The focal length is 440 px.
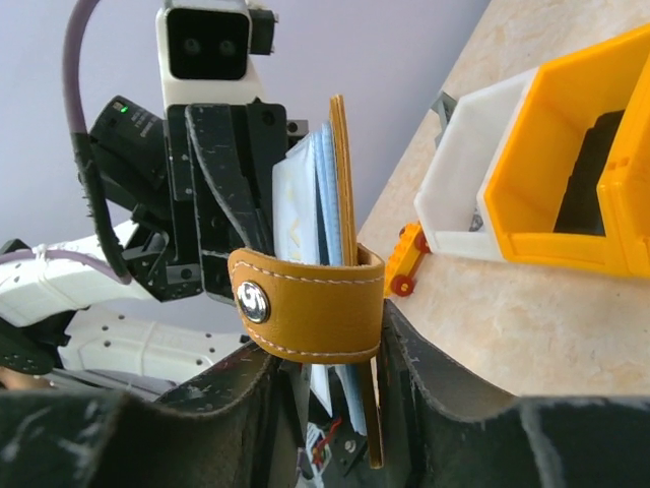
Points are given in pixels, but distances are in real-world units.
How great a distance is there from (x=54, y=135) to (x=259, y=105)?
1.975ft

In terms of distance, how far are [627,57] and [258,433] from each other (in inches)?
15.73

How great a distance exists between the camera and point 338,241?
11.4cm

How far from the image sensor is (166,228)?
0.340 meters

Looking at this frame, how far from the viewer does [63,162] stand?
2.326 ft

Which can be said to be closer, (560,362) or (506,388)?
(560,362)

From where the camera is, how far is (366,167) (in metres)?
0.836

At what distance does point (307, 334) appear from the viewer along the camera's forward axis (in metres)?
0.098

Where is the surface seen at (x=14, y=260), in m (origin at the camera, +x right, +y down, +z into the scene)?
(-0.300, 0.016, 0.442)

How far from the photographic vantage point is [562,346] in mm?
336

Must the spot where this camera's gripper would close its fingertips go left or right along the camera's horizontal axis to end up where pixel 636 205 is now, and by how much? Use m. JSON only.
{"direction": "right", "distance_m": 0.190}

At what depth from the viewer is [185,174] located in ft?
0.777

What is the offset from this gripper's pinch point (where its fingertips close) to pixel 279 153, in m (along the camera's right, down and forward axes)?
(-0.029, -0.070, 0.086)

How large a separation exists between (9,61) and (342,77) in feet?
1.659

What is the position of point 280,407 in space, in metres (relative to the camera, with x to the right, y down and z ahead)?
(-0.008, 0.031, 0.085)

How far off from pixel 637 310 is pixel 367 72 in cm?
63.5

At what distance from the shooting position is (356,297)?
100 millimetres

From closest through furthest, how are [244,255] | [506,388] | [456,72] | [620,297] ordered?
[244,255] < [620,297] < [506,388] < [456,72]

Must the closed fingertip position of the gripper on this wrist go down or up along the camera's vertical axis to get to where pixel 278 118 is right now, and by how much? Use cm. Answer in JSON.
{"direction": "up", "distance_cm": 8.9}

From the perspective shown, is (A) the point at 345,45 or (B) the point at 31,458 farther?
(A) the point at 345,45

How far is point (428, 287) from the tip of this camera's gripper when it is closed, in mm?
406

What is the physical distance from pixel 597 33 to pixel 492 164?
0.237 meters

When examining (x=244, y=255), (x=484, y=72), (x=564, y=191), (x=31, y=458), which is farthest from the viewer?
(x=484, y=72)

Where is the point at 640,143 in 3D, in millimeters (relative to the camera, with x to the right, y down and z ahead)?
(199, -63, 262)

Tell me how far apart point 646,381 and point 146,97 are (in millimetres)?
745

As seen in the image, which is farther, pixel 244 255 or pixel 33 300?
pixel 33 300

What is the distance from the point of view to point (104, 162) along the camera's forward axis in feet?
0.953
